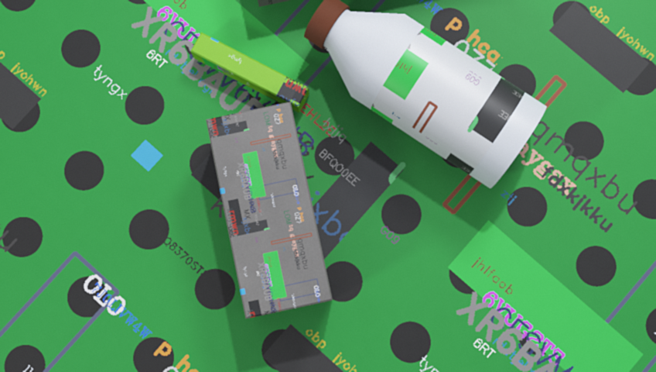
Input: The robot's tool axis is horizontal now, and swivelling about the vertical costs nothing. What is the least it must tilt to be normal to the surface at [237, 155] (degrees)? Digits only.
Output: 90
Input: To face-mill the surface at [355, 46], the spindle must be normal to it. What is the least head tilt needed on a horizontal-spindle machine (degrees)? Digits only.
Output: 54
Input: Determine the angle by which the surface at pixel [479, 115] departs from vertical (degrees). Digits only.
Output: 82
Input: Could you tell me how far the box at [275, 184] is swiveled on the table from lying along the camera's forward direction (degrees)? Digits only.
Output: 12
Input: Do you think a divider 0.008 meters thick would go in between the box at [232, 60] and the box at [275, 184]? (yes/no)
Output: No.
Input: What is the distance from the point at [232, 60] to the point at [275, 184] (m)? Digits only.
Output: 0.090
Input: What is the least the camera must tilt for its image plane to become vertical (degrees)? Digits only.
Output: 83
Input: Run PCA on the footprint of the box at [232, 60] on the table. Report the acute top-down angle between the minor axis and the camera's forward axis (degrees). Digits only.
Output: 28
